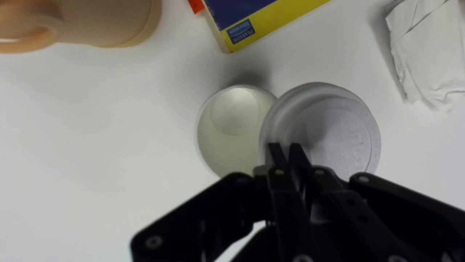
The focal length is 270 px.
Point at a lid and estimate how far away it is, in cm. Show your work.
Pixel: (318, 117)
Edges: (265, 118), (380, 140)
Apparent span = √((380 − 265)² + (140 − 118)²) = 117 px
Real span ≈ 7.7 cm
Distance = focal length × real span ÷ apparent span = 270 × 7.7 ÷ 117 = 17.8 cm
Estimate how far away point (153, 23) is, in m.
0.273
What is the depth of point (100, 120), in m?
0.322
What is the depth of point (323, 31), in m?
0.312
